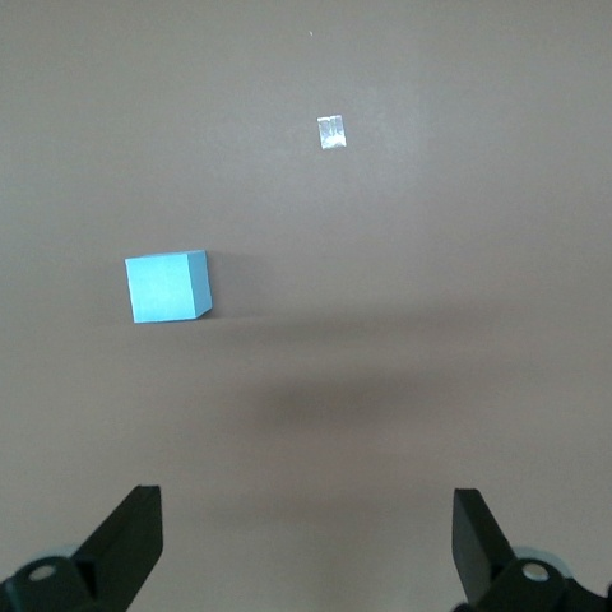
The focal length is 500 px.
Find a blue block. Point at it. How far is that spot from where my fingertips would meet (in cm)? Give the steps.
Where the fingertips would meet: pixel (309, 498), depth ~ 16.4 cm
Blue block: pixel (167, 281), depth ~ 46.2 cm
Forward = object depth - fingertip depth = 46.2 - 16.4 = 29.8 cm
Right of the fingertips ~ -15.2 cm
Down from the fingertips ~ -9.1 cm
Total distance = sqrt(forward**2 + right**2 + down**2) = sqrt(29.8**2 + (-15.2)**2 + (-9.1)**2) = 34.7 cm
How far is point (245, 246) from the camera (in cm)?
51.3
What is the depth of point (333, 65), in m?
0.477
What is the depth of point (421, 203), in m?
0.505
